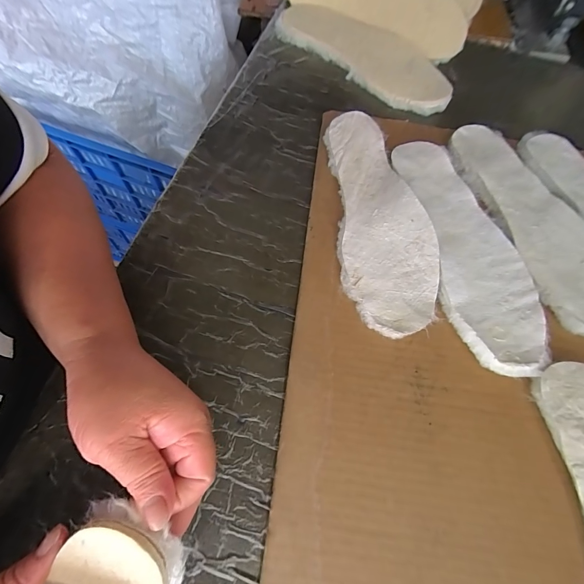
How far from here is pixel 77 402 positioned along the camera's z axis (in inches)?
7.20

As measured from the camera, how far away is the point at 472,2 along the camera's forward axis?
0.479 metres

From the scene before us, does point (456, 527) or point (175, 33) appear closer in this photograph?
point (456, 527)

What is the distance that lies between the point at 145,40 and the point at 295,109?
0.304m

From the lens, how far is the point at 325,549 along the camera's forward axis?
23.9 cm

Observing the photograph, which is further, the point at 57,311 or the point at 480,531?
the point at 480,531

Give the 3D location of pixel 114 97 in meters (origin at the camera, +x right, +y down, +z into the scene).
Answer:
(-0.305, -0.334, 0.551)

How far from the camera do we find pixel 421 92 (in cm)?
43.1

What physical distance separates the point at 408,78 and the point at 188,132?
0.388 metres

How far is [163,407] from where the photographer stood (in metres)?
0.188

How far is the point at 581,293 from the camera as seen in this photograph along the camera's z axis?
31.9 centimetres

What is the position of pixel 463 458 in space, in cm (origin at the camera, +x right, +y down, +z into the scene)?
(14.4, 14.0, 26.9)

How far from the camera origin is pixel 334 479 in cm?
25.8

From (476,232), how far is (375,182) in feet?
0.400

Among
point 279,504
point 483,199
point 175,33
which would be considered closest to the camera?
point 279,504

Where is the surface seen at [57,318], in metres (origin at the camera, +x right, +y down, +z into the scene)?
(-0.154, 0.017, 0.211)

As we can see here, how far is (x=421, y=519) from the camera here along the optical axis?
250 millimetres

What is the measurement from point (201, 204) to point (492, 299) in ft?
1.046

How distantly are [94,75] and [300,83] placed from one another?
1.154 feet

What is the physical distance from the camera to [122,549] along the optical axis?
0.167m

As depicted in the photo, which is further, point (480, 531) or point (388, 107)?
point (388, 107)

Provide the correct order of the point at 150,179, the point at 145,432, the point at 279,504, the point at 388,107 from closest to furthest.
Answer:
the point at 145,432, the point at 279,504, the point at 388,107, the point at 150,179

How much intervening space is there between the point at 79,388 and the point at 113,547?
8.5 cm
